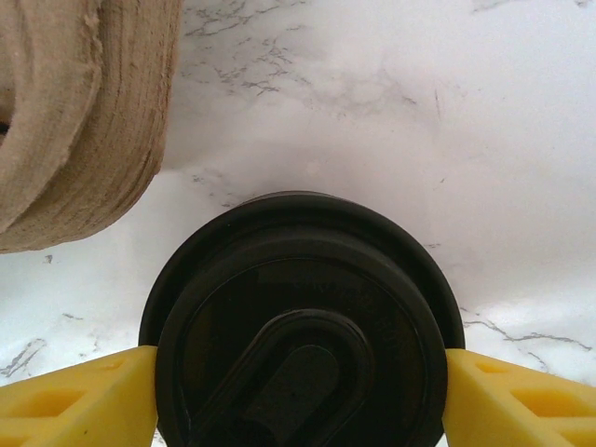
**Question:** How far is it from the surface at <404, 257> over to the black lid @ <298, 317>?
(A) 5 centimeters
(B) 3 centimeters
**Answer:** (B)

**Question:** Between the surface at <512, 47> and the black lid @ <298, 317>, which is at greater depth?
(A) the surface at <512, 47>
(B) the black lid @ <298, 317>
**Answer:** (A)

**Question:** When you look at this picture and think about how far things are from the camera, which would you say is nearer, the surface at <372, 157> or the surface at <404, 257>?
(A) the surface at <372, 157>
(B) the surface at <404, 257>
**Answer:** (B)

